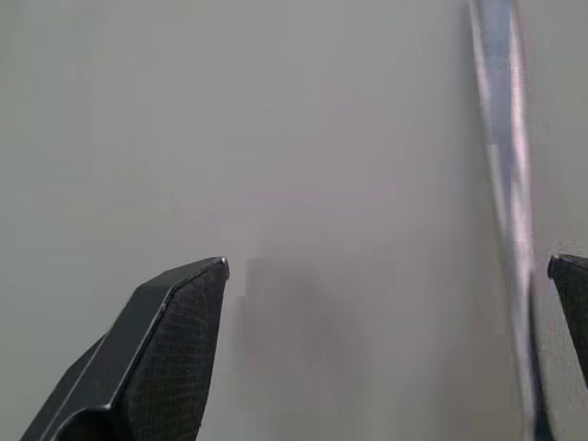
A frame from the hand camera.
Distance of pixel (275, 228) from the lens? Measure in inches.
=> 5 inches.
In this picture, how far from the camera is pixel (196, 363)? Measure in inches.
=> 3 inches.
Checking: how far is pixel (422, 296) from my camera right now? Measure in inches.
=> 5 inches.
Which of the two, pixel (179, 388) or pixel (442, 36), is further from the camera?
=> Pixel (442, 36).
What depth would a depth sensor at the camera report for pixel (379, 263)? Measure in inches.
=> 5 inches.
What is the direct line distance between pixel (422, 296) and pixel (442, 36)? Measure in inches.
=> 3 inches.
pixel (491, 26) further than 8 inches from cam
Write 1 for yes and 0 for no.
=> 0
Distance of pixel (379, 263) relative to pixel (275, 228)? Measure in inches.
=> 1 inch.
